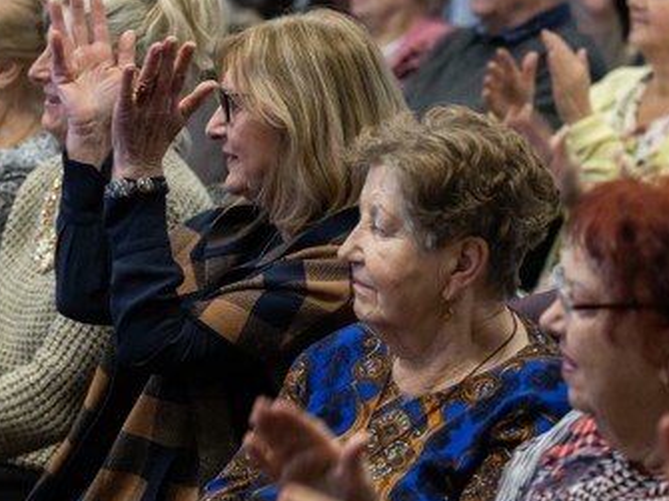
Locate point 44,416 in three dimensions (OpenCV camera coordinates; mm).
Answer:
(-494, 283, 6027)

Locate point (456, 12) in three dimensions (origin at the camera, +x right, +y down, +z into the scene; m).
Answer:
(0.42, -0.82, 12.16)

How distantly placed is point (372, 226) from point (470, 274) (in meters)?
0.15

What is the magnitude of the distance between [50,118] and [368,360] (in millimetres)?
1407

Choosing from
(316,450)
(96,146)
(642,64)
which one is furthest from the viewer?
(642,64)

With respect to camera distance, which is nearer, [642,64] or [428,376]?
[428,376]

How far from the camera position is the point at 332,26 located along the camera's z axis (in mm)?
5535

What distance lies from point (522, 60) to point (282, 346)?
3564mm

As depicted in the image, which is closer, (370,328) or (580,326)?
(580,326)

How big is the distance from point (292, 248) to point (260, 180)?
0.45 feet

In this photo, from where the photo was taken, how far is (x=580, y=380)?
13.2ft

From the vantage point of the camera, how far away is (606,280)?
3.92 metres

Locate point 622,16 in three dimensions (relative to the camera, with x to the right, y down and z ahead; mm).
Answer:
(967, -786, 11894)

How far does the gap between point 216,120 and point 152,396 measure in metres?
0.51

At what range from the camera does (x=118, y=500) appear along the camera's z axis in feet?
17.9

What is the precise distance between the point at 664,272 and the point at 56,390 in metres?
2.32

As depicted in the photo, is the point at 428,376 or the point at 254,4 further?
the point at 254,4

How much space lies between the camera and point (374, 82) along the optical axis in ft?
18.1

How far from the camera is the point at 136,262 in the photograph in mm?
5263

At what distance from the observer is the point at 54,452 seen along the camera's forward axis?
237 inches

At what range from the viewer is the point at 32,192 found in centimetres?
638

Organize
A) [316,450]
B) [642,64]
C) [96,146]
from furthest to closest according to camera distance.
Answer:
[642,64]
[96,146]
[316,450]

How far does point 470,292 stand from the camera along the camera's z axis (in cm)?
484
